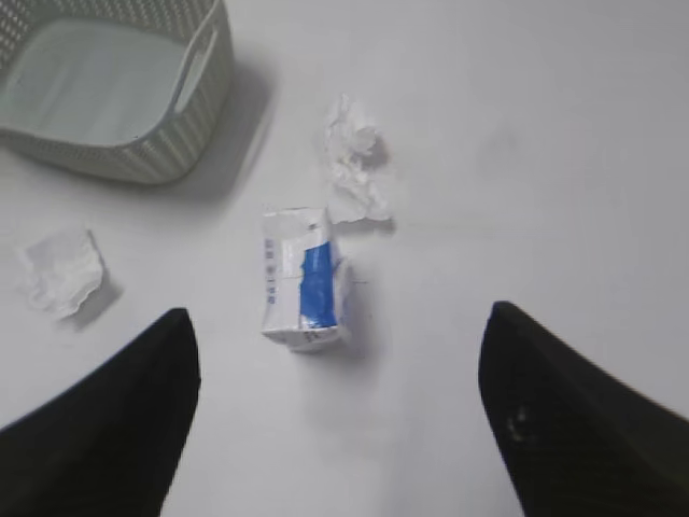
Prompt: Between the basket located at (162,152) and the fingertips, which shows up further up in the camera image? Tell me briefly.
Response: The basket located at (162,152) is further up in the camera image.

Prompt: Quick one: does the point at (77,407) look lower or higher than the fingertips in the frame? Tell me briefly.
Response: The point at (77,407) is lower in the frame.

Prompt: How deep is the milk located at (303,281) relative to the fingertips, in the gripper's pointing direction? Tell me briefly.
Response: 11.9 cm forward.

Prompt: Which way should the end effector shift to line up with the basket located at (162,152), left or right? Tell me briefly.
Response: It's left for the basket located at (162,152).

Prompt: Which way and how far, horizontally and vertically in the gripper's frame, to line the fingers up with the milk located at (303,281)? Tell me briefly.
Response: You'd move 1.6 cm left and 4.8 cm down.

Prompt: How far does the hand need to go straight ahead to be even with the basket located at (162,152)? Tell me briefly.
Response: About 21.6 cm.

